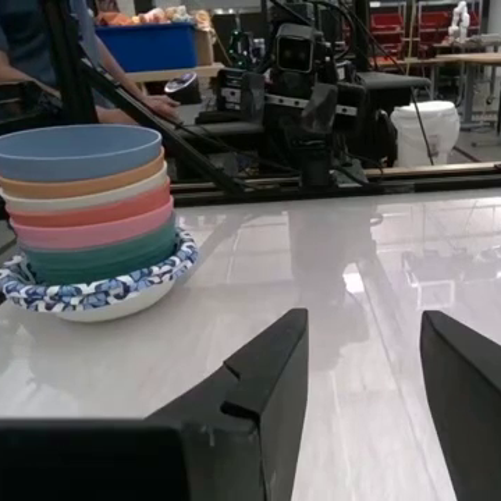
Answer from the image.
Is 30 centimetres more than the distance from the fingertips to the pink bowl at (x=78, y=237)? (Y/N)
N

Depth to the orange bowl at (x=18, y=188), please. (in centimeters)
37.2

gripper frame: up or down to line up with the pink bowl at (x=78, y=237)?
down

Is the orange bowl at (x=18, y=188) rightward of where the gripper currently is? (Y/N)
N

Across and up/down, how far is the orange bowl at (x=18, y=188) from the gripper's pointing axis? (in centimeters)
26.2 left, then 2.5 down

